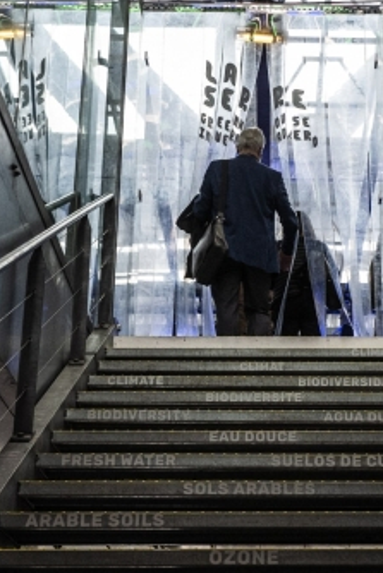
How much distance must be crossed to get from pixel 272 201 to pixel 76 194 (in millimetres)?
1332

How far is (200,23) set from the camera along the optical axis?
9.08 m

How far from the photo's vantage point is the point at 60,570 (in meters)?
3.24

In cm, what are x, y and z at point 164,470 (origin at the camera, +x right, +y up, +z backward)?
(-10, -69, -403)

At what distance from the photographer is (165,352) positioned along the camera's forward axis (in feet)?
18.6

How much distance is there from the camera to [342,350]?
5.75 meters

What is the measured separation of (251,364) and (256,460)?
4.59 ft

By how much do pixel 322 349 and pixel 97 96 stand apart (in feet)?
7.60

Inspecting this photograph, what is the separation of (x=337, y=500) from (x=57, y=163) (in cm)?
281

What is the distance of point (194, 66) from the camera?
9082mm

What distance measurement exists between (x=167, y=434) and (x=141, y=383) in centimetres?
91

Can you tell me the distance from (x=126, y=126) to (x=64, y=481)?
17.7 feet

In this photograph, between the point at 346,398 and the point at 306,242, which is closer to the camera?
the point at 346,398

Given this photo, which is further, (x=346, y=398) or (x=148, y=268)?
(x=148, y=268)

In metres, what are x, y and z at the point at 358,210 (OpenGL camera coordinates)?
(1.36, 0.62, -8.85)

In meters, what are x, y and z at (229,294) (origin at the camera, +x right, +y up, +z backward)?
(0.23, -0.05, -6.51)

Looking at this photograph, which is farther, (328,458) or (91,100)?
(91,100)

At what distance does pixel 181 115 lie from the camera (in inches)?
354

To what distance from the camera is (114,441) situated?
434 cm

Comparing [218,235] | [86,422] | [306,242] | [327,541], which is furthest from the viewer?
[306,242]

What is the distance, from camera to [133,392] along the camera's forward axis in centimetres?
507

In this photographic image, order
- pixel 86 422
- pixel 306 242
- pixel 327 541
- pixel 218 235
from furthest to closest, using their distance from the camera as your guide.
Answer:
pixel 306 242 → pixel 218 235 → pixel 86 422 → pixel 327 541

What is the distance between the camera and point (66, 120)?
6.02 meters
